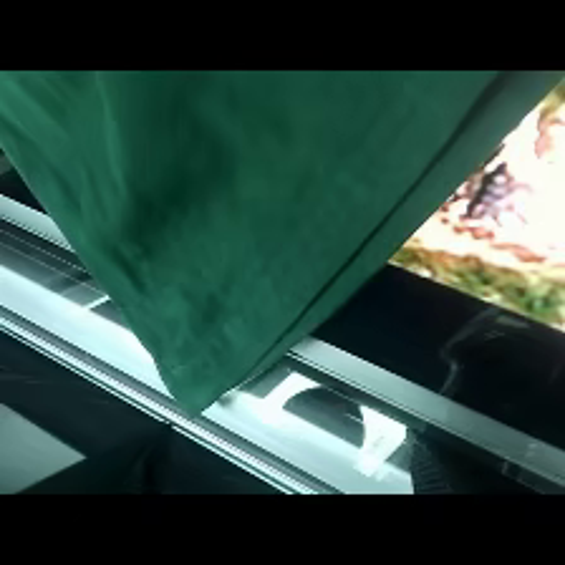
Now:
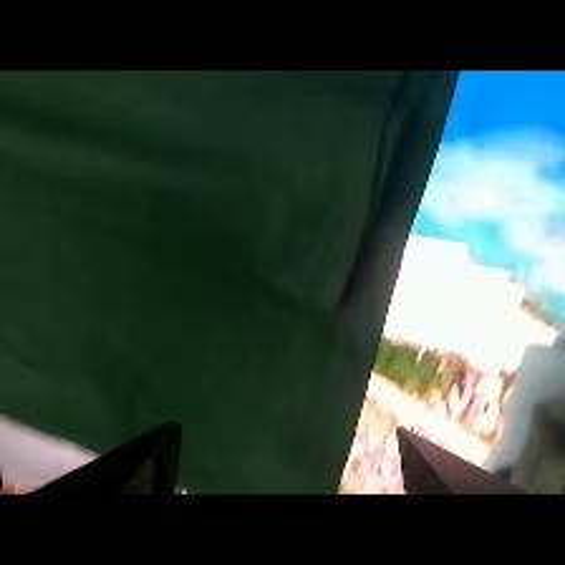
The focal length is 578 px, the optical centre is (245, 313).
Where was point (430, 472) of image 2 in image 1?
on the gripper
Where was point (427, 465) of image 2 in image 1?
on the gripper
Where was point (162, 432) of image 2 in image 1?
on the gripper
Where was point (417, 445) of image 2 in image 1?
on the gripper
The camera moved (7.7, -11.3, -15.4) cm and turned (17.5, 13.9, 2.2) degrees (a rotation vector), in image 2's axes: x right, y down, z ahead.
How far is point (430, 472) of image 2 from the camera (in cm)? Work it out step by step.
In image 1: it moves with the camera, so can't triangulate
Depth ≈ 13.4 cm
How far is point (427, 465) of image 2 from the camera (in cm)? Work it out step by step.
In image 1: it moves with the camera, so can't triangulate
Depth ≈ 13.5 cm
